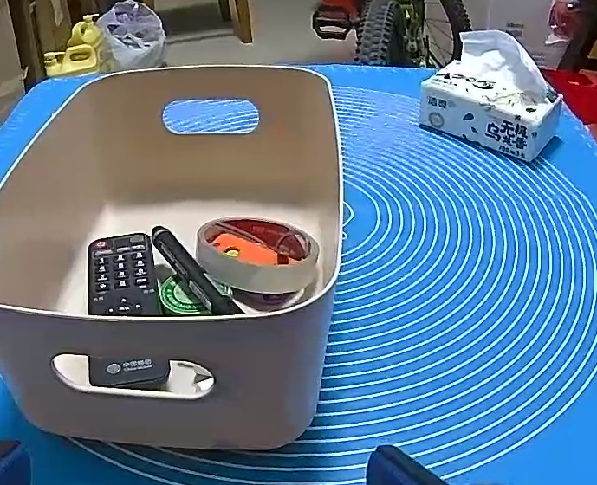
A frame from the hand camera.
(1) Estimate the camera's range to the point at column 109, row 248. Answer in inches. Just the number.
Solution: 18.9
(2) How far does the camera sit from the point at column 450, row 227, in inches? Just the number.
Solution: 21.2
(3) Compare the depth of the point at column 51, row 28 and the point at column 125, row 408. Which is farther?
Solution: point at column 51, row 28
